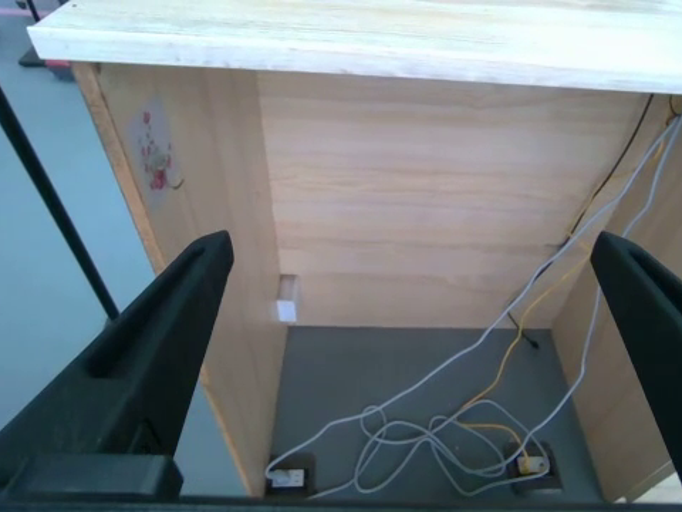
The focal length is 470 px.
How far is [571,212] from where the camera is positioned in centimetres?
99.7

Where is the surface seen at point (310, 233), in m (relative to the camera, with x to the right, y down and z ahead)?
(-0.063, -0.047, 1.061)

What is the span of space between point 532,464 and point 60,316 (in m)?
1.241

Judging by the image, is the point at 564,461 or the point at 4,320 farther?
the point at 4,320

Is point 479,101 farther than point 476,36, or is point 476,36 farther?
point 479,101

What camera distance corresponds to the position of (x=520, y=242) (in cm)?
106.4

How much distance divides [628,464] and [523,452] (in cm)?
21.9

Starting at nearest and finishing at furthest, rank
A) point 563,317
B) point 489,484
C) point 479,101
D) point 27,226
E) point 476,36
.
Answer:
1. point 476,36
2. point 479,101
3. point 489,484
4. point 563,317
5. point 27,226

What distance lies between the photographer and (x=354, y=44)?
0.258 m

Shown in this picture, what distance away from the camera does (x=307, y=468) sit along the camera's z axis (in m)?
1.057

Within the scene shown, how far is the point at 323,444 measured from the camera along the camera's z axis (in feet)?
3.577

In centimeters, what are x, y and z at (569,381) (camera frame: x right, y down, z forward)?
(58.6, 32.3, 116.8)

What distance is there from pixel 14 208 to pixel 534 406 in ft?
5.409

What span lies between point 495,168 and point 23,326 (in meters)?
1.227

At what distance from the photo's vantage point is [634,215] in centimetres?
92.7

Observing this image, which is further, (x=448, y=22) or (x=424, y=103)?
(x=424, y=103)

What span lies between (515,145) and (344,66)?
0.714 meters

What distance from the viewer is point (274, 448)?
1.083 meters

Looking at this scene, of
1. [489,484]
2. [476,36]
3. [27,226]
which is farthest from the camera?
[27,226]

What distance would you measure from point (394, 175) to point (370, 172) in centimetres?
4.8

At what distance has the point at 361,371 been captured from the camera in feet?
3.948

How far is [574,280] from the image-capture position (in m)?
1.146

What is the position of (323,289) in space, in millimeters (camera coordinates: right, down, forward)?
(-40, 85, 1194)
